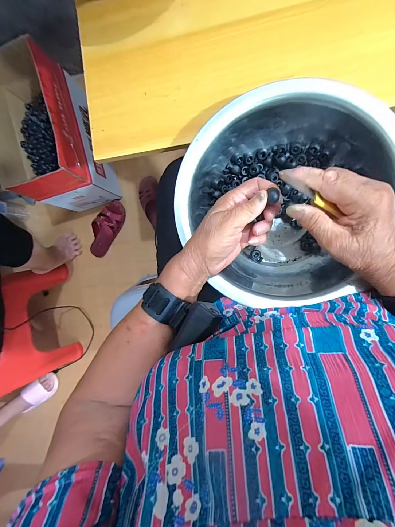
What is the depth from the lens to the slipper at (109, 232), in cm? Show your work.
Edge pixels: (120, 202), (91, 253)
True span across the line of sight ≈ 23.6 cm
Span in the image = √((120 - 91)² + (253 - 202)²) = 59 px
Focal length ≈ 230 px
Depth = focal length × true span / span in the image = 230 × 23.6 / 59 = 92.0 cm
